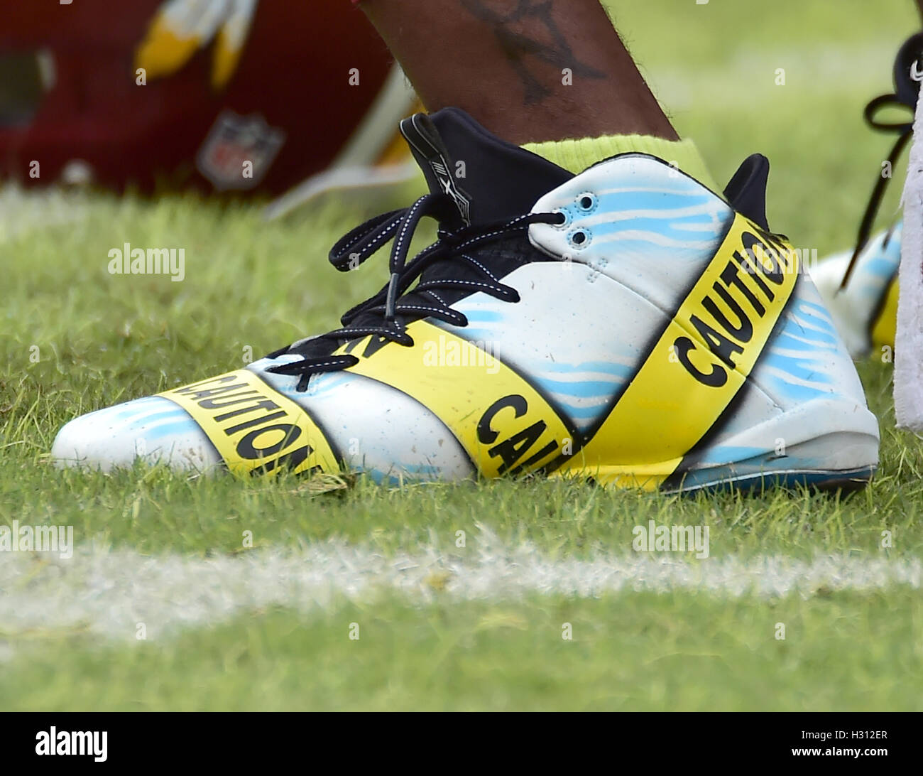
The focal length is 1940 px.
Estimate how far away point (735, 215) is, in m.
0.755
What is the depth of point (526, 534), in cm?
68.1
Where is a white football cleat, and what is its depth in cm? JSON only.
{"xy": [539, 341], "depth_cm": 73.8}
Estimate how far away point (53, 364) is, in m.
0.920
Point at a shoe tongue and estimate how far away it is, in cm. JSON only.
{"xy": [478, 165], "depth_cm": 74.4}
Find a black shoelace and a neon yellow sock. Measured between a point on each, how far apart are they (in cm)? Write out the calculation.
Black shoelace: at (403, 274), depth: about 77.9 cm
Neon yellow sock: at (624, 144), depth: about 74.7 cm
Difference in the image plane: about 9.9 cm
Depth difference = 77.9 - 74.7 = 3.2 cm
Straight-line distance = sqrt(difference in the image plane^2 + depth difference^2) = sqrt(9.9^2 + 3.2^2) = 10.4 cm
